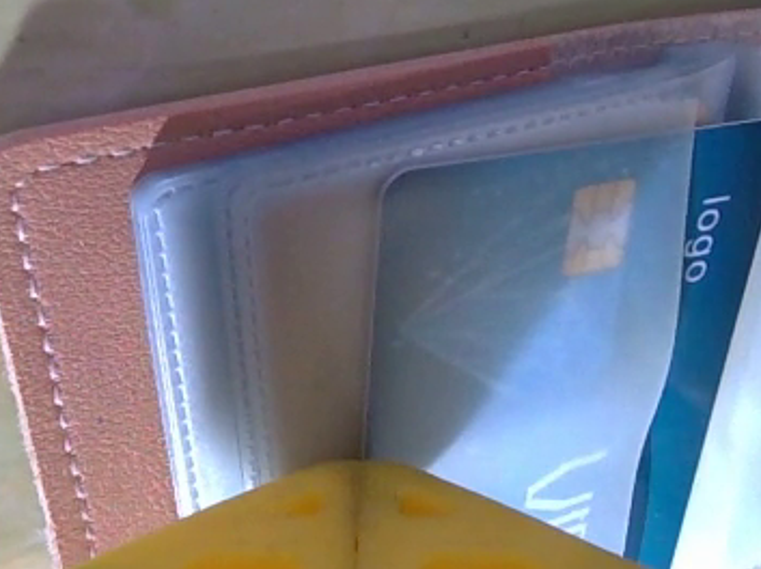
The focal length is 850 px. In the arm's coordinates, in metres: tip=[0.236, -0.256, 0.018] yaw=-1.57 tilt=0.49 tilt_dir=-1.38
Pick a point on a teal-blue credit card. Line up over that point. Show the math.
Teal-blue credit card: pixel (731, 156)
Going straight down, the gripper lands at: (356, 453)
Error right in the image ~ 0.052 m
Error up in the image ~ 0.027 m
Image right, in the arm's axes = (cos(yaw), sin(yaw)) = (cos(-1.57), sin(-1.57)) = (0.001, -1.000)
Image up, in the arm's axes = (-sin(yaw), cos(yaw)) = (1.000, 0.001)
Move = error right * image right + error up * image up = 0.052 * (0.001, -1.000) + 0.027 * (1.000, 0.001) = (0.027, -0.052) m
New position = tip + move = (0.236, -0.256) + (0.027, -0.052) = (0.263, -0.308) m
Length of the move = sqrt(0.027**2 + (-0.052)**2) = 0.059 m
Lined up already (within 0.02 m)? 0.059 >= 0.02, so no
